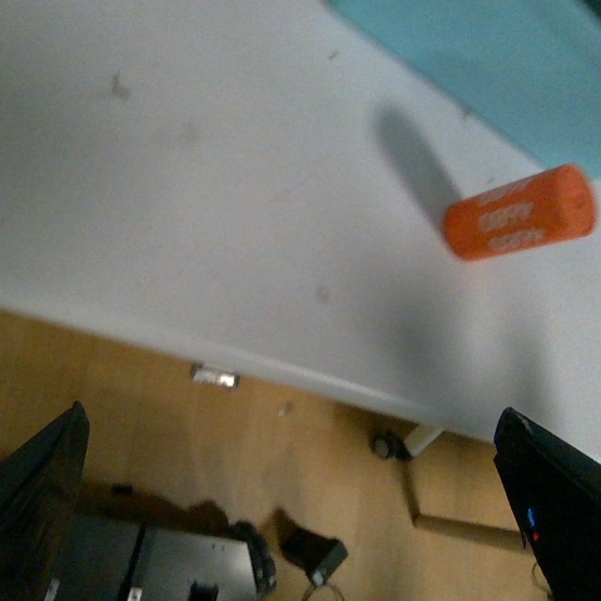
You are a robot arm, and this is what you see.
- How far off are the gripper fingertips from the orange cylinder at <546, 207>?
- Right now, the orange cylinder at <546, 207> is 27.0 cm from the gripper tips.
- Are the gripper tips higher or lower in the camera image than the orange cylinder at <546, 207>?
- In the camera image, the gripper tips appear lower than the orange cylinder at <546, 207>.
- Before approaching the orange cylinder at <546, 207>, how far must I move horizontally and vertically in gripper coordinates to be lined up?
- The in-plane displacement from the gripper axis to the orange cylinder at <546, 207> amounts to 17.4 cm to the right and 2.5 cm down.
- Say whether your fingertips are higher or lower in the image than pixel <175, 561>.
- In the image, the fingertips appear higher than pixel <175, 561>.
